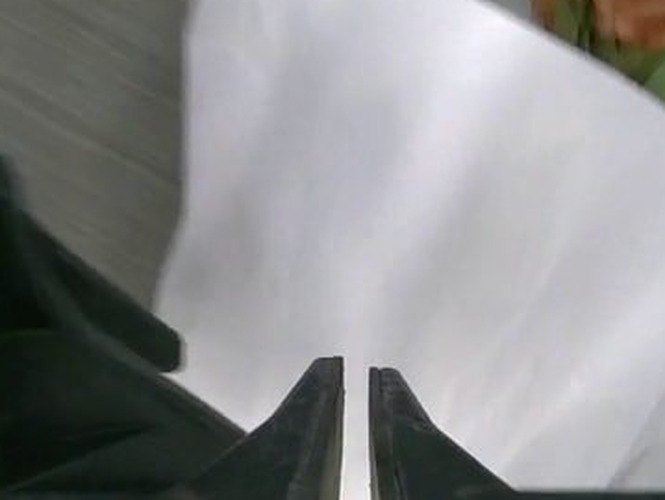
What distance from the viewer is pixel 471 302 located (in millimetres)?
337

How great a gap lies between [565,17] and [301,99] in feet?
0.416

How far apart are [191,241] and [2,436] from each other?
0.193 meters

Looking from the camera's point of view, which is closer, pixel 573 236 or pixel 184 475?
pixel 184 475

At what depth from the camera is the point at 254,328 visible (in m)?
0.352

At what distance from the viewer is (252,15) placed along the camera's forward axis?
364mm

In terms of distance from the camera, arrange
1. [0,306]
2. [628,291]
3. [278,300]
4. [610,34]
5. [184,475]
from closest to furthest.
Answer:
[0,306]
[184,475]
[610,34]
[628,291]
[278,300]

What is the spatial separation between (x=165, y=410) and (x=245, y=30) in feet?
0.736

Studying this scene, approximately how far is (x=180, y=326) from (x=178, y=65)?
0.423ft

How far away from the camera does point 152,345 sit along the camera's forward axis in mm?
269

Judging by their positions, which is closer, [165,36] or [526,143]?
[526,143]

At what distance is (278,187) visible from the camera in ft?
1.165

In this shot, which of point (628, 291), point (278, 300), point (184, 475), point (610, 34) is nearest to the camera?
point (184, 475)

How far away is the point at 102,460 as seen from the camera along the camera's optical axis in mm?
192

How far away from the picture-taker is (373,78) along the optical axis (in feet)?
1.155

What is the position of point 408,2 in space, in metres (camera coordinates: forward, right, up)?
(0.350, 0.036, 0.117)

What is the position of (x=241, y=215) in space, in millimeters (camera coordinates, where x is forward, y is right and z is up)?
(357, -44, 16)

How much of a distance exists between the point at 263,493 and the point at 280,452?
0.047 feet

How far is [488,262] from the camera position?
33.7cm

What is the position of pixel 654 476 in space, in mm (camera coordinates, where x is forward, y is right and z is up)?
(316, 146, -103)

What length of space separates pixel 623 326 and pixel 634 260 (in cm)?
3.1

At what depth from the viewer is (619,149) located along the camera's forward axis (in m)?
0.330

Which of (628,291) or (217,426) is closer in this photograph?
(217,426)
